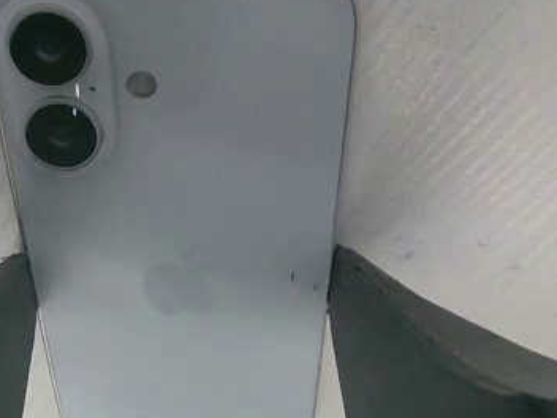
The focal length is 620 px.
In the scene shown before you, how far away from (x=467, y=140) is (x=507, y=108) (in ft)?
0.033

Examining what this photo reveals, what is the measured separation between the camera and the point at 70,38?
0.366ft

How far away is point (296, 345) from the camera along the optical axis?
6.65 inches

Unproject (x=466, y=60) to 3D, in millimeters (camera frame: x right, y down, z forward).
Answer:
(37, -30, 130)

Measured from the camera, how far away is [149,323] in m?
0.159

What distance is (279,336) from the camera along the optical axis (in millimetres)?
166

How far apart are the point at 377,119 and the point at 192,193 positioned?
4.3 centimetres

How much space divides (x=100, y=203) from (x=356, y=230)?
60mm

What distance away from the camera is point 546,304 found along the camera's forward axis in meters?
0.172

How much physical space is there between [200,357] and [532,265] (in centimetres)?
8.8

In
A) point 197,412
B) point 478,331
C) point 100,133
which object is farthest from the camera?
point 197,412

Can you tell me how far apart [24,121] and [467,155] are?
9.6 cm

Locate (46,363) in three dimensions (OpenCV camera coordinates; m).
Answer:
(-0.063, 0.042, 0.162)

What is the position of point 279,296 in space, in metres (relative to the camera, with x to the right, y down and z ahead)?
(0.000, 0.022, 0.158)

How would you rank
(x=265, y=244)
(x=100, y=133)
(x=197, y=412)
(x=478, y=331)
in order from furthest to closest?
(x=197, y=412)
(x=265, y=244)
(x=100, y=133)
(x=478, y=331)

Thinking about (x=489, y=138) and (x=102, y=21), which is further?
(x=489, y=138)

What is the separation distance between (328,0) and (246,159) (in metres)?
0.037

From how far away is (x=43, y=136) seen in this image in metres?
0.123

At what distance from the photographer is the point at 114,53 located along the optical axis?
118 mm

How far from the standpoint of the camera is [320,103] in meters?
0.130

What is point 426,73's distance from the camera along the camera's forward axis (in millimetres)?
130

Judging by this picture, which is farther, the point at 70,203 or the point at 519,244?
the point at 519,244

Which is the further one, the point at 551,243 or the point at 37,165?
the point at 551,243
